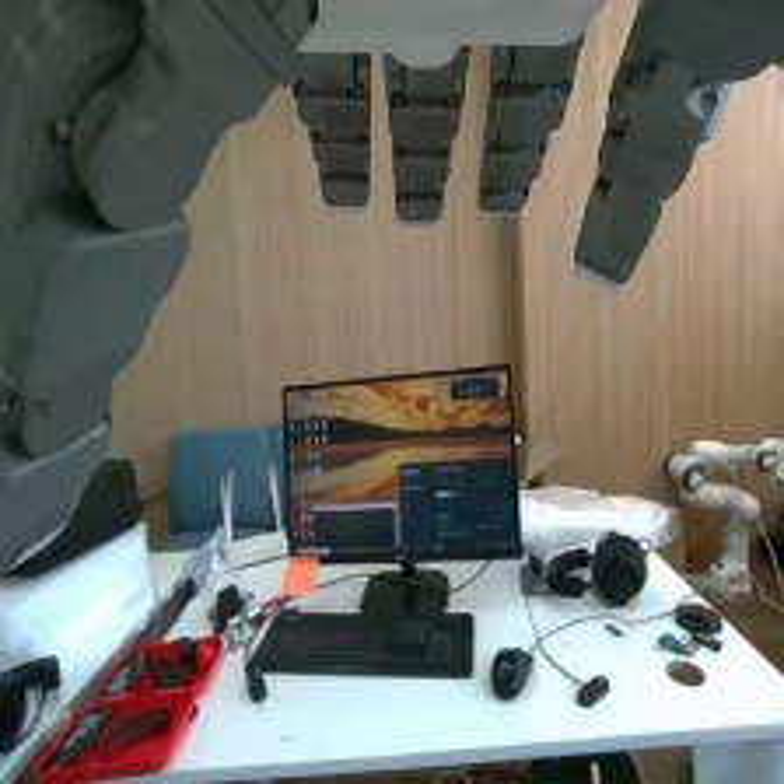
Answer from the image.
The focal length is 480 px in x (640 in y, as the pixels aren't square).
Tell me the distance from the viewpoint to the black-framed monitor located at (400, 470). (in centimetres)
111
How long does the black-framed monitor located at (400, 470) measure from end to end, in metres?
0.53
